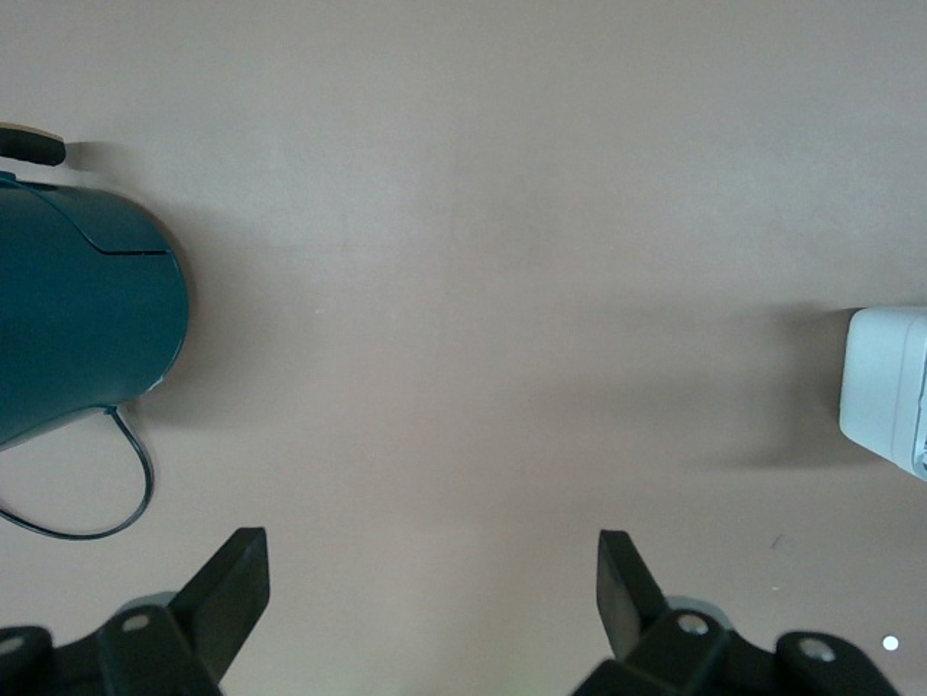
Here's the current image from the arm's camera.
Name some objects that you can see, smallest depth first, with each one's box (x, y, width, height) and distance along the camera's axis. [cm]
1. teal electric kettle: [0, 123, 188, 334]; 45.7 cm
2. white plastic box: [840, 307, 87, 173]; 52.1 cm

